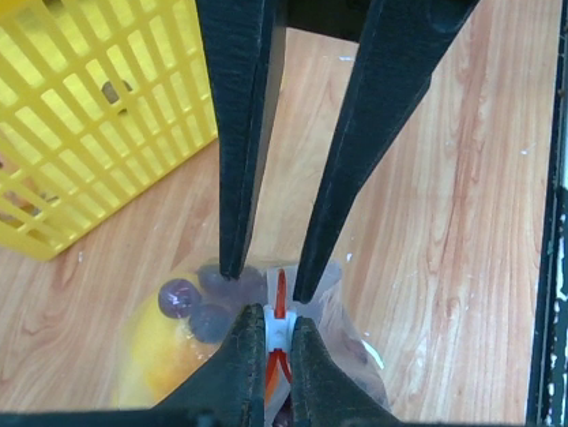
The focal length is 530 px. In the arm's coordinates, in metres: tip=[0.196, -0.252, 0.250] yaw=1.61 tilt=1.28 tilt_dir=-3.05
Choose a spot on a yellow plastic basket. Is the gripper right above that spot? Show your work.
Yellow plastic basket: at (87, 7)
Spot straight below the gripper: (336, 419)
Error right in the image: about -0.111 m
Error up in the image: about 0.181 m
Image right, in the arm's axes = (cos(yaw), sin(yaw)) = (cos(1.61), sin(1.61)) = (-0.039, 0.999)
Image up, in the arm's axes = (-sin(yaw), cos(yaw)) = (-0.999, -0.039)
Move = error right * image right + error up * image up = -0.111 * (-0.039, 0.999) + 0.181 * (-0.999, -0.039) = (-0.176, -0.118) m
Goal = tip + move = (0.196, -0.252) + (-0.176, -0.118) = (0.020, -0.370) m
Distance to move = sqrt((-0.176)^2 + (-0.118)^2) = 0.212 m
Lined up (within 0.02 m)? 0.212 >= 0.02, so no
